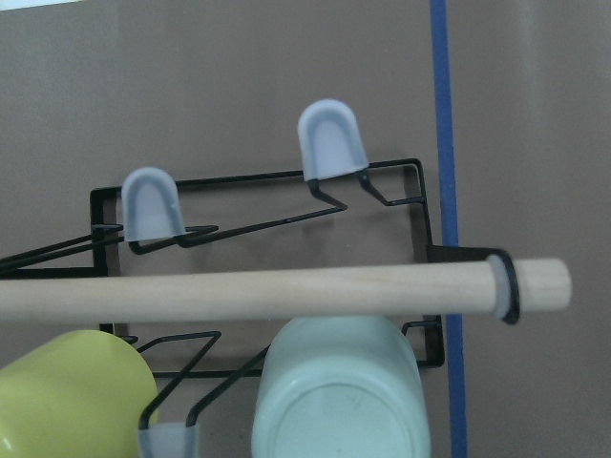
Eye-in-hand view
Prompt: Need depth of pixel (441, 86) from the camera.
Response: 29.5 centimeters.

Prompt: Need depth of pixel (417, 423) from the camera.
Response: 14.1 centimeters.

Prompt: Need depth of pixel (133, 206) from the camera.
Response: 15.2 centimeters.

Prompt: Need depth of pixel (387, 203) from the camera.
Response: 28.6 centimeters.

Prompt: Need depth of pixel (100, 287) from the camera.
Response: 13.2 centimeters.

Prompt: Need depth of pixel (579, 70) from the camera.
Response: 28.4 centimeters.

